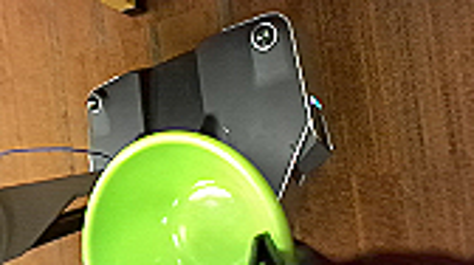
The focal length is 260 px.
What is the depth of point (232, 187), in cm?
17.9
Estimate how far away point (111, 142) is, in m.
0.71
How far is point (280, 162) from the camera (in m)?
0.51
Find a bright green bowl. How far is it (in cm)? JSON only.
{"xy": [184, 204], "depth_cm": 17.3}
